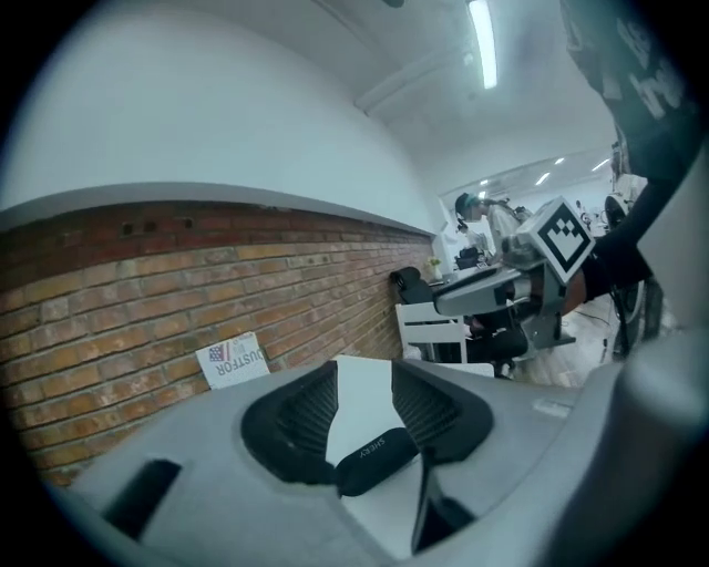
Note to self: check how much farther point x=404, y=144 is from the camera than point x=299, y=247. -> 67.2 inches.
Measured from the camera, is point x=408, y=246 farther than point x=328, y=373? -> Yes.
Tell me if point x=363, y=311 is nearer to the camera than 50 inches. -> Yes.
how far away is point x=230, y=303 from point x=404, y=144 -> 132.5 inches.
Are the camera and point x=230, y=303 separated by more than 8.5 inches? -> Yes.
